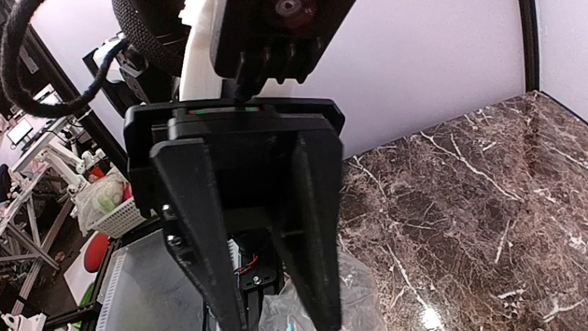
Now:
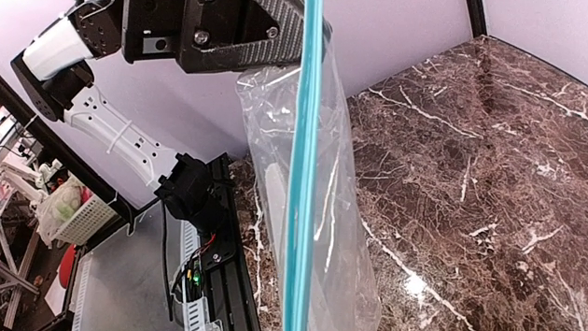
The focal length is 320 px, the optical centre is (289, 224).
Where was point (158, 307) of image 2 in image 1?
[191, 316]
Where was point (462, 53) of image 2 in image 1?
[514, 108]
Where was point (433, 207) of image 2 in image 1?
[469, 264]
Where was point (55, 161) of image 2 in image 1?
[99, 150]
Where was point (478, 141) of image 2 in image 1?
[519, 204]
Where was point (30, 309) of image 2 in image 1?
[47, 282]
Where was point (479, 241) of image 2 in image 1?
[505, 304]
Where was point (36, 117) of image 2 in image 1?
[91, 111]
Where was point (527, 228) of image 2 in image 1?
[551, 298]
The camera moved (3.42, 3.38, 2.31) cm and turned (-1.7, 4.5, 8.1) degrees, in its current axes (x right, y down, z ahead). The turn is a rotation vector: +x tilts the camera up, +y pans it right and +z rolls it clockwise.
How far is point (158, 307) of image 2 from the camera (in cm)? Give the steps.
Match in image 1: (191, 316)
Lens distortion: too large to triangulate
Depth ≈ 52.4 cm
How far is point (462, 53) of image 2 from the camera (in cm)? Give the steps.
Match in image 1: (514, 108)
Lens distortion: too large to triangulate
Depth ≈ 57.0 cm
